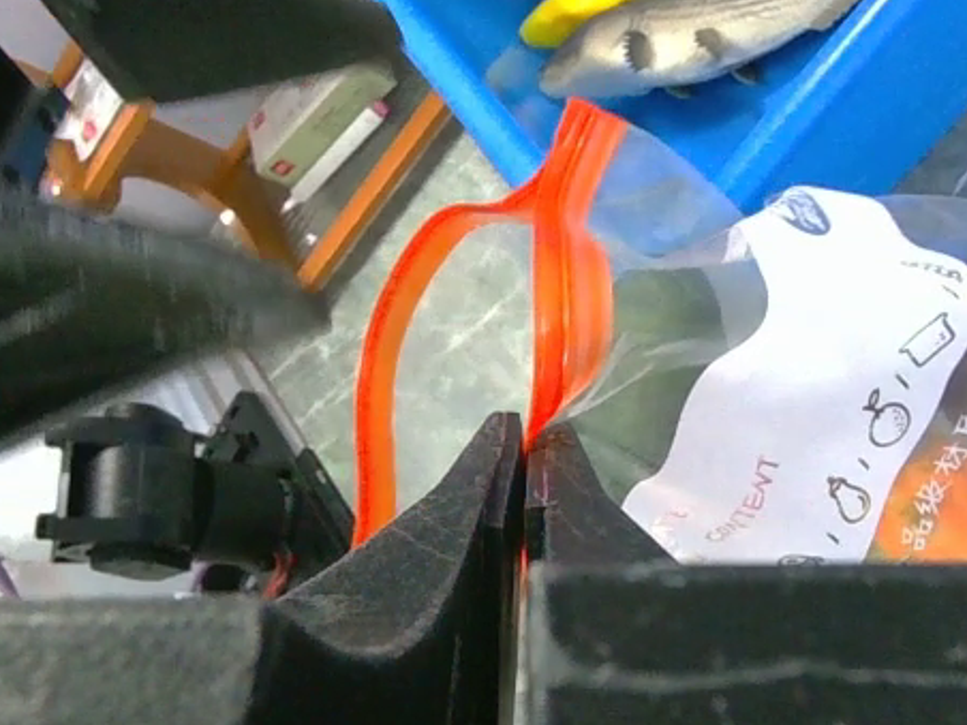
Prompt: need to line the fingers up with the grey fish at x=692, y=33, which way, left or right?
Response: right

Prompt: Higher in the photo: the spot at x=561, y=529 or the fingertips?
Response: the fingertips

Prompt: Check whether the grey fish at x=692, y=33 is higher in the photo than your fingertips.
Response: yes

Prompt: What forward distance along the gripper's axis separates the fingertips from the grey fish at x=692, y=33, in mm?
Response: 302

